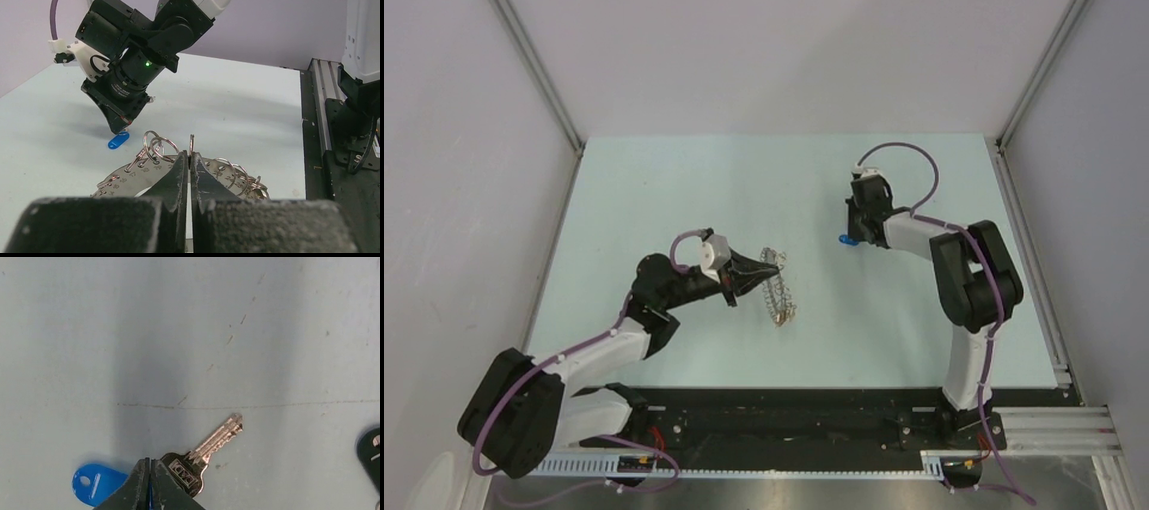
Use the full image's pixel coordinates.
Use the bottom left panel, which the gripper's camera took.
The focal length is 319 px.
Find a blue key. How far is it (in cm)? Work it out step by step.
Pixel: (92, 482)
Edges: (78, 498), (108, 468)
Size in pixels = sqrt((108 - 78)^2 + (498 - 468)^2) = 42 px
Actual size ≈ 2.3 cm
Depth = focal length * actual size / size in pixels = 319 * 2.3 / 42 = 17.5 cm
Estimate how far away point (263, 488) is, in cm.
16.2
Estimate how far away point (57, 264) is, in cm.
15.3
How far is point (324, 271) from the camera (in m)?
0.147
